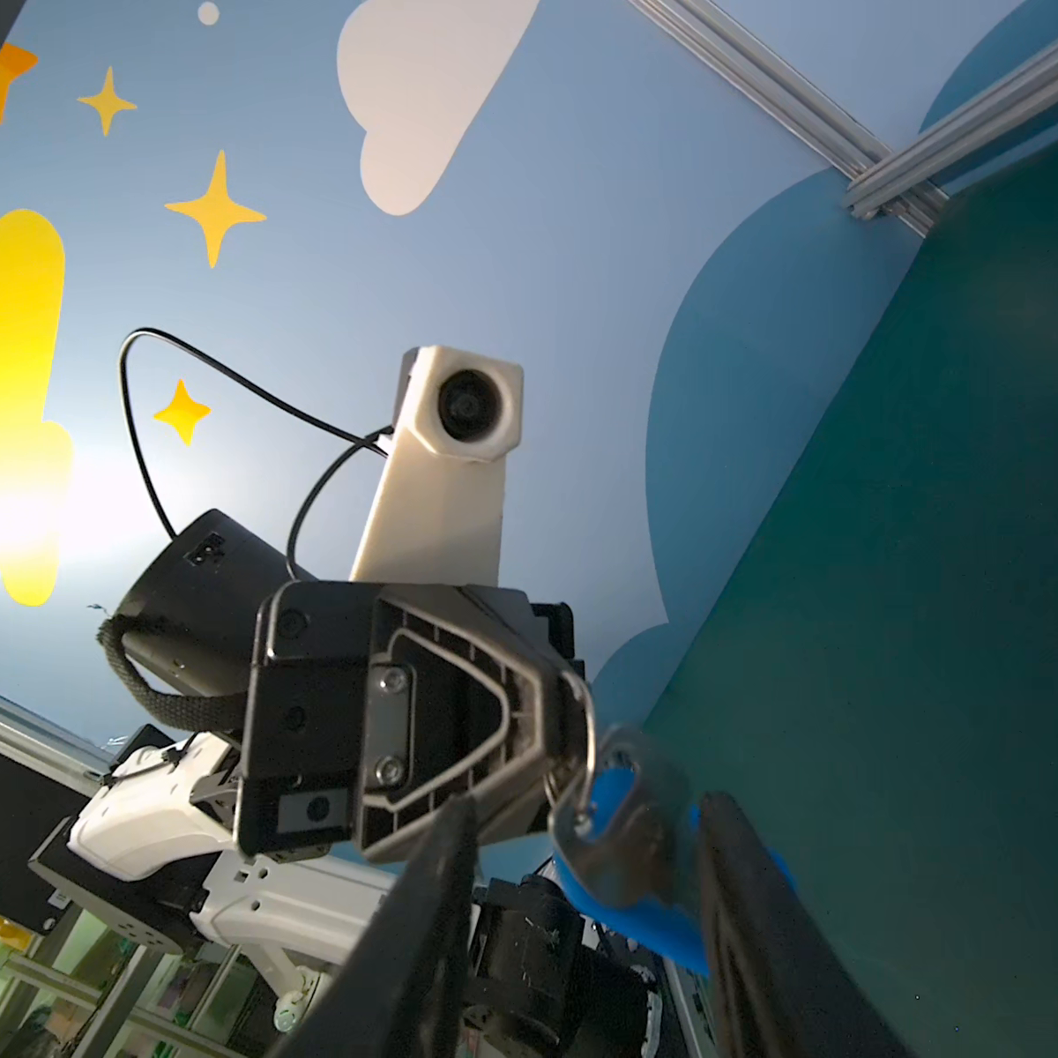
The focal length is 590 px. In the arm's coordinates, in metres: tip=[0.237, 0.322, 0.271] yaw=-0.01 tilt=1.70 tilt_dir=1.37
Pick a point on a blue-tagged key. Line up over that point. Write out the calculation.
Blue-tagged key: at (629, 834)
Going straight down, the gripper lands at: (614, 846)
Offset right in the image ≈ 0.004 m
Offset up in the image ≈ -0.001 m
Image right, in the arm's axes = (cos(yaw), sin(yaw)) = (cos(-0.01), sin(-0.01)) = (1.000, -0.010)
Image up, in the arm's axes = (-sin(yaw), cos(yaw)) = (0.010, 1.000)
Move = offset right × image right + offset up × image up = 0.004 × (1.000, -0.010) + (-0.001) × (0.010, 1.000) = (0.004, -0.001) m
Target = tip + move = (0.237, 0.322) + (0.004, -0.001) = (0.241, 0.321) m
Length of the move = √(0.004² + (-0.001)²) = 0.004 m
Lined up already (within 0.02 m)? 0.004 < 0.02, so yes
